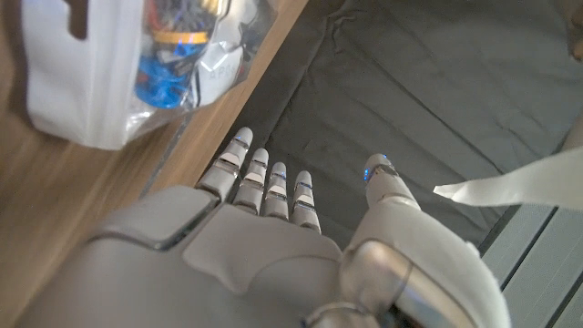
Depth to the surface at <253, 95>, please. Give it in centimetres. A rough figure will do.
approx. 49 cm

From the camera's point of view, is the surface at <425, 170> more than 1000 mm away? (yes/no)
no

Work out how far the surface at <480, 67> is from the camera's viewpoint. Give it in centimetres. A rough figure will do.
approx. 55 cm

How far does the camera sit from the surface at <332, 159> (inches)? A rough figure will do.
approx. 21 in

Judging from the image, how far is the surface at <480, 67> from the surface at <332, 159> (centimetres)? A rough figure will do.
approx. 47 cm

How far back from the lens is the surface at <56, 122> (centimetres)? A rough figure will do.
approx. 8 cm

